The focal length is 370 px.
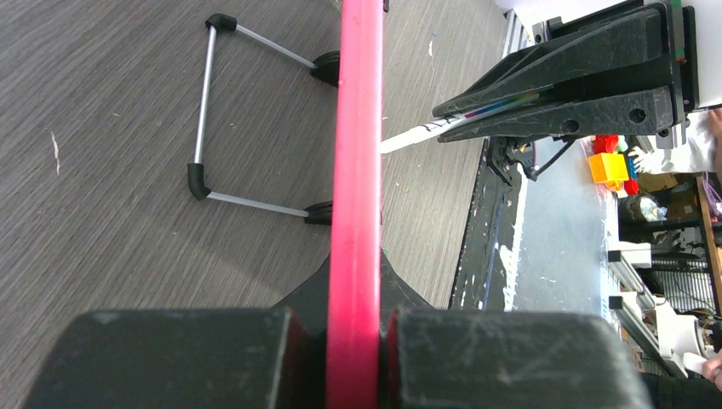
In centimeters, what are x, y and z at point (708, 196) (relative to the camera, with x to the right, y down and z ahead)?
(236.1, -7.0, 246.7)

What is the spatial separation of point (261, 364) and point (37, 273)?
23.9 cm

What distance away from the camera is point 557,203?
702 mm

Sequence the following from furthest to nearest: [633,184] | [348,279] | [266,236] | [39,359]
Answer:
1. [633,184]
2. [266,236]
3. [39,359]
4. [348,279]

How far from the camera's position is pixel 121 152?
23.7cm

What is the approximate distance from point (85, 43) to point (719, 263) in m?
3.117

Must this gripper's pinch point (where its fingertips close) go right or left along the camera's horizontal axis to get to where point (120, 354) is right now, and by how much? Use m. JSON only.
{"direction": "left", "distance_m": 0.018}

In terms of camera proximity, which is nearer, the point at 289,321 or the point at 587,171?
the point at 289,321

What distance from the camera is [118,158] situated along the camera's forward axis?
23.5 cm

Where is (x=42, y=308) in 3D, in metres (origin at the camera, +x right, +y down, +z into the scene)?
(-0.172, 0.055, 0.198)

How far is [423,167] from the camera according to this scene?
44.8 cm

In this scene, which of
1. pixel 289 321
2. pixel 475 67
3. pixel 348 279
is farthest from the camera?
pixel 475 67

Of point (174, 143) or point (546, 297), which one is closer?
point (174, 143)

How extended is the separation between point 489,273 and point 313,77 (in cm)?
33.8

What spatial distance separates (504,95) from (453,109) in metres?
0.032

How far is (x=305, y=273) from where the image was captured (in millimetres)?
310

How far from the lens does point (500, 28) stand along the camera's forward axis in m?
0.693

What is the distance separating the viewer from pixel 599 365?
3.1cm

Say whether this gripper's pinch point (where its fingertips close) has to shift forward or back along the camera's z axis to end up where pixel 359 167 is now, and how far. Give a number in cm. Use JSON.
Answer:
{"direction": "back", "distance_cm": 8.3}

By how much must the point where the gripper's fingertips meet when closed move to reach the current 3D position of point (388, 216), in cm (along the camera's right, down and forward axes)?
(3.2, -0.7, 24.1)

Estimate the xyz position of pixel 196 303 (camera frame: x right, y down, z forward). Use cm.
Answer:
(-11.2, 6.6, 24.9)

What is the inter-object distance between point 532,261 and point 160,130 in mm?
549

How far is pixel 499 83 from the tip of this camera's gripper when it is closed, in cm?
14.7

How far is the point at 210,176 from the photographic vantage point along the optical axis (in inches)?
10.73

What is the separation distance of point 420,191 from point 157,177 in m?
0.279

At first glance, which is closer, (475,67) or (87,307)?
(87,307)

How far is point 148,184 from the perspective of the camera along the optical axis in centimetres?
24.4
